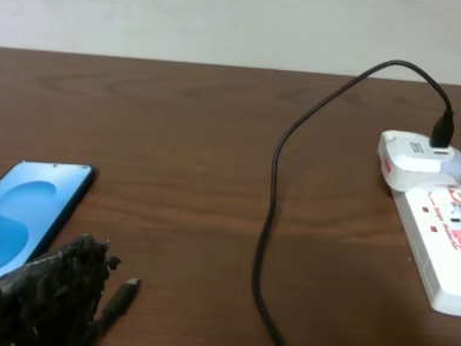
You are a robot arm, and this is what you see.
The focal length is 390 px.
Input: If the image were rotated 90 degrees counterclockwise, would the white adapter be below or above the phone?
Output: Above.
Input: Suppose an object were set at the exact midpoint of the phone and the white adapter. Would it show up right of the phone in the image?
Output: Yes.
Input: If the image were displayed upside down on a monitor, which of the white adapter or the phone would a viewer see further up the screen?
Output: The phone.
